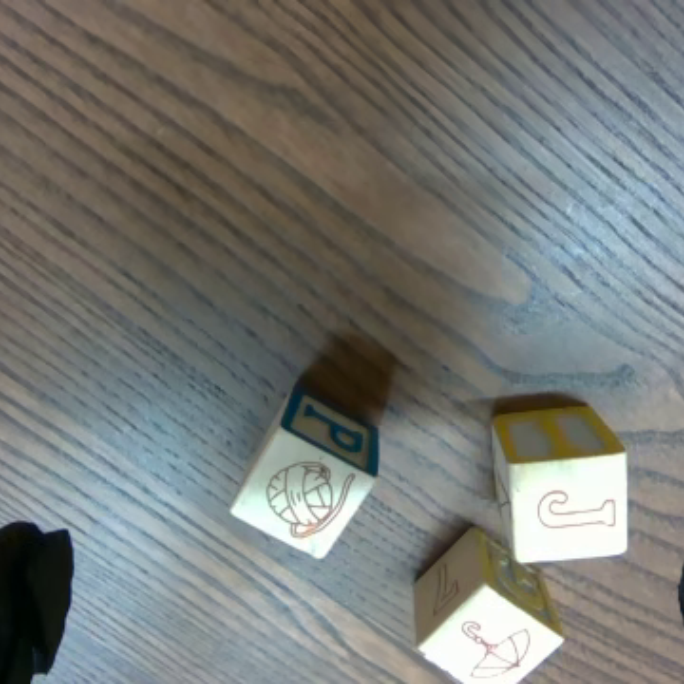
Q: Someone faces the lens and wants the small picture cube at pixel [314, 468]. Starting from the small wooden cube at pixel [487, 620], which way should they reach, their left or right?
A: Right
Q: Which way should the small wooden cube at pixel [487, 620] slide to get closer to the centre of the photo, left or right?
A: Left
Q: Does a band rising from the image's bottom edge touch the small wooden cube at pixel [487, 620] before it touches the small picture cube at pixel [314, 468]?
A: Yes
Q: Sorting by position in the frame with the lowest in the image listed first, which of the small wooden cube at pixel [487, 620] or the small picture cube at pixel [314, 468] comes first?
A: The small wooden cube
